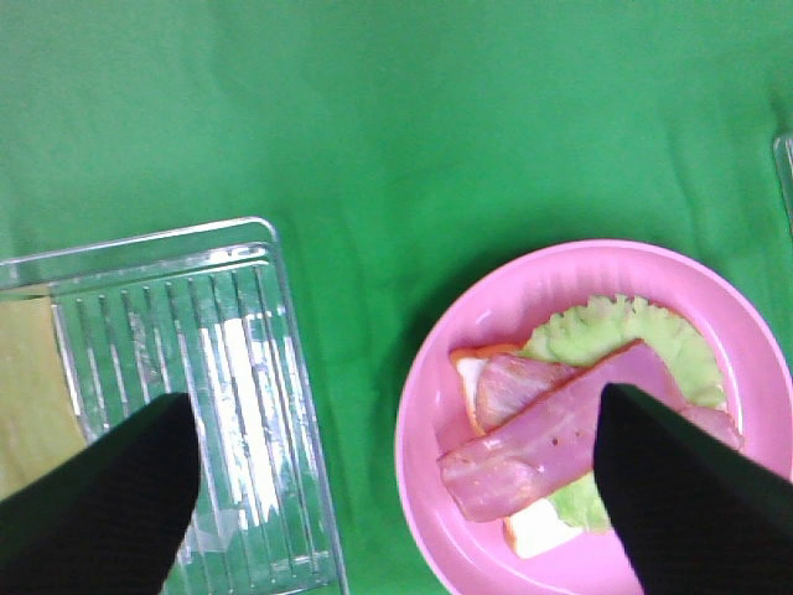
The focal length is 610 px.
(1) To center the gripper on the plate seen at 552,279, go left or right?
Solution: Relative to the gripper, the plate seen at 552,279 is on the right.
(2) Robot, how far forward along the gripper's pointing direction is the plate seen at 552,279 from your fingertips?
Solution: Along the tool axis, the plate seen at 552,279 sits beyond the tool tip by 198 mm.
